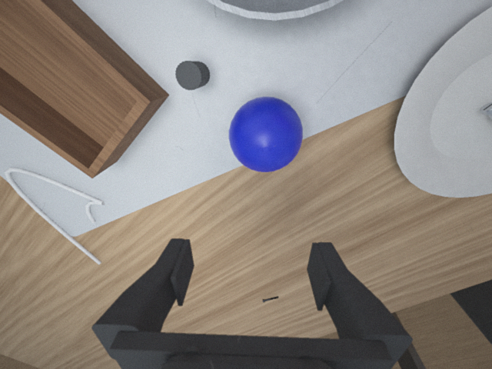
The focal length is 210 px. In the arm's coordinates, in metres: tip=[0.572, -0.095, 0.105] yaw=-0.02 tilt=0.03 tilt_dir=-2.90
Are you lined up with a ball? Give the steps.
Ball: pixel (265, 134)
Going straight down, the gripper lands at: (255, 165)
Error right in the image: about 0.007 m
Error up in the image: about 0.048 m
Image right, in the arm's axes = (cos(yaw), sin(yaw)) = (cos(-0.02), sin(-0.02)) = (1.000, -0.020)
Image up, in the arm's axes = (-sin(yaw), cos(yaw)) = (0.020, 1.000)
Move = error right * image right + error up * image up = 0.007 * (1.000, -0.020) + 0.048 * (0.020, 1.000) = (0.008, 0.048) m
New position = tip + move = (0.572, -0.095) + (0.008, 0.048) = (0.580, -0.047) m
Length of the move = sqrt(0.008^2 + 0.048^2) = 0.049 m
Lined up (within 0.02 m)? 0.049 >= 0.02, so no
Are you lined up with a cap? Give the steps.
Cap: pixel (192, 74)
Going straight down, the gripper lands at: (255, 165)
Error right in the image: about -0.044 m
Error up in the image: about 0.081 m
Image right, in the arm's axes = (cos(yaw), sin(yaw)) = (cos(-0.02), sin(-0.02)) = (1.000, -0.020)
Image up, in the arm's axes = (-sin(yaw), cos(yaw)) = (0.020, 1.000)
Move = error right * image right + error up * image up = -0.044 * (1.000, -0.020) + 0.081 * (0.020, 1.000) = (-0.042, 0.082) m
New position = tip + move = (0.572, -0.095) + (-0.042, 0.082) = (0.530, -0.013) m
Length of the move = sqrt((-0.042)^2 + 0.082^2) = 0.092 m
Lined up (within 0.02 m)? 0.092 >= 0.02, so no
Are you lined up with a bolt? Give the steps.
Bolt: pixel (269, 299)
Going straight down, the gripper lands at: (255, 165)
Error right in the image: about 0.025 m
Error up in the image: about -0.214 m
Image right, in the arm's axes = (cos(yaw), sin(yaw)) = (cos(-0.02), sin(-0.02)) = (1.000, -0.020)
Image up, in the arm's axes = (-sin(yaw), cos(yaw)) = (0.020, 1.000)
Move = error right * image right + error up * image up = 0.025 * (1.000, -0.020) + (-0.214) * (0.020, 1.000) = (0.021, -0.214) m
New position = tip + move = (0.572, -0.095) + (0.021, -0.214) = (0.593, -0.309) m
Length of the move = sqrt(0.021^2 + (-0.214)^2) = 0.215 m
Lined up (within 0.02 m)? 0.215 >= 0.02, so no
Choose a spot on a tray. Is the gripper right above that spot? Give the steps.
Tray: pixel (71, 83)
Going straight down, the gripper lands at: (255, 165)
Error right in the image: about -0.155 m
Error up in the image: about 0.073 m
Image right, in the arm's axes = (cos(yaw), sin(yaw)) = (cos(-0.02), sin(-0.02)) = (1.000, -0.020)
Image up, in the arm's axes = (-sin(yaw), cos(yaw)) = (0.020, 1.000)
Move = error right * image right + error up * image up = -0.155 * (1.000, -0.020) + 0.073 * (0.020, 1.000) = (-0.154, 0.076) m
New position = tip + move = (0.572, -0.095) + (-0.154, 0.076) = (0.418, -0.019) m
Length of the move = sqrt((-0.154)^2 + 0.076^2) = 0.172 m
Lined up (within 0.02 m)? 0.172 >= 0.02, so no
